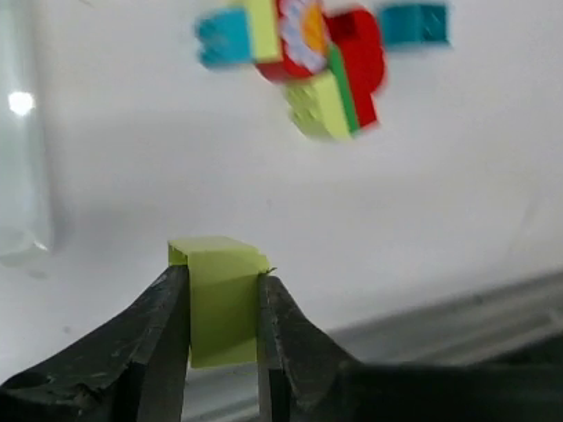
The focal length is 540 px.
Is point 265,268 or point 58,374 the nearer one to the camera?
point 58,374

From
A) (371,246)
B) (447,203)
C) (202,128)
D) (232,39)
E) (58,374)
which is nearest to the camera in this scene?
(58,374)

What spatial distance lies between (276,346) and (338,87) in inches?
11.98

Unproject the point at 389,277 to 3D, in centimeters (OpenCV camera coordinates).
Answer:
(9.2, 5.7, 47.0)

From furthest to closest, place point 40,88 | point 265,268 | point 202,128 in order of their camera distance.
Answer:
1. point 202,128
2. point 40,88
3. point 265,268

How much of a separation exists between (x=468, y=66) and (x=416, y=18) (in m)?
0.120

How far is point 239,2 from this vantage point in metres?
0.337

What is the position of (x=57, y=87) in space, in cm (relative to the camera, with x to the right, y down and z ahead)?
(-12.9, -7.1, 30.3)

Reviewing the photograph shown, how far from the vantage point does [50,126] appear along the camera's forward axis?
30.4 cm

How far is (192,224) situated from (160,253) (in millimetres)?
29

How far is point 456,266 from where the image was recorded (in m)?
0.516

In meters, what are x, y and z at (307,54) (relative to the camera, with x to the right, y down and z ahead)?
(0.016, -0.102, 0.357)

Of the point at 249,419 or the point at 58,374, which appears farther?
the point at 249,419

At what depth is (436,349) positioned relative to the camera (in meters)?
0.533

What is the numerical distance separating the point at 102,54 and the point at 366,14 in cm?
18.1

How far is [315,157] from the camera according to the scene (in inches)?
16.17

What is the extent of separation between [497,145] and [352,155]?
0.178m

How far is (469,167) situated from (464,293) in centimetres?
12.0

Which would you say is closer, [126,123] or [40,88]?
[40,88]

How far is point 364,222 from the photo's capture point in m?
0.446

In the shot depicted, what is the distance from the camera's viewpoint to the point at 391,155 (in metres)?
0.453

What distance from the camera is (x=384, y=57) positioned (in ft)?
1.294

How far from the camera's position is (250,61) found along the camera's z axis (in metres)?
0.338
